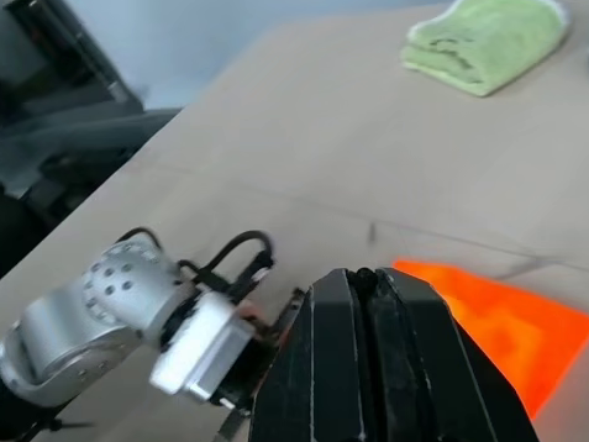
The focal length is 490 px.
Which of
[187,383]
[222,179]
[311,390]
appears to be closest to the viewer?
[311,390]

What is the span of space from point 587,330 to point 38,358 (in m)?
0.330

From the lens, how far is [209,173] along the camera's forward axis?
641mm

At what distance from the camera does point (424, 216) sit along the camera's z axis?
1.344 ft

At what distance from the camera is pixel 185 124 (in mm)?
795

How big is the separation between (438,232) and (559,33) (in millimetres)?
246

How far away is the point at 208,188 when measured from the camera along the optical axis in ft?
2.017

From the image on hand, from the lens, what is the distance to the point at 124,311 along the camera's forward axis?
29.5cm

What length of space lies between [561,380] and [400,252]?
15.4 centimetres

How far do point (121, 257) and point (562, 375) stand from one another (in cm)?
27.0

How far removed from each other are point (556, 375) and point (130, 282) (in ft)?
0.833

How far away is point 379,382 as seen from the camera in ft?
0.212

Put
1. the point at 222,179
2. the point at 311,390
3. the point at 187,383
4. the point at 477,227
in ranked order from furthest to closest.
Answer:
the point at 222,179 > the point at 477,227 > the point at 187,383 > the point at 311,390

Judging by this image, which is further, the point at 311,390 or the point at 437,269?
the point at 437,269

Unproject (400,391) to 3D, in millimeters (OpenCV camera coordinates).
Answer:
(14, 22, 62)

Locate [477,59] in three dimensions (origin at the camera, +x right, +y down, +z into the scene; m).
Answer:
(0.180, -0.158, 0.478)

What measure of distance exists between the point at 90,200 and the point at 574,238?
665 mm

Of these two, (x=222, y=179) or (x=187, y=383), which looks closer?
(x=187, y=383)

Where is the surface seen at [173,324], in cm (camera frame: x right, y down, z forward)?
(-7.2, 6.2, 29.1)

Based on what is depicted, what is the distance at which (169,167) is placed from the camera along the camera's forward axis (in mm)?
712

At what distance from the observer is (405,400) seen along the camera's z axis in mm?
61

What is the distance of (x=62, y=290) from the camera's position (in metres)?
0.317

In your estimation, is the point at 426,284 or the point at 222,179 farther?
the point at 222,179
